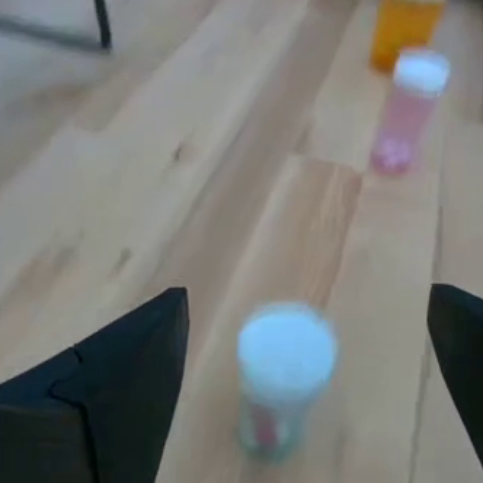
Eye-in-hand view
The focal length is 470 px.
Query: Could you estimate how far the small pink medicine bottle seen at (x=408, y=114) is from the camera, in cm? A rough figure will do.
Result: around 24 cm
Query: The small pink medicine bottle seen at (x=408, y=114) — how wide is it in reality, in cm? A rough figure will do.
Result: around 2 cm
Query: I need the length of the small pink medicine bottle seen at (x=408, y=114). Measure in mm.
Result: around 69 mm
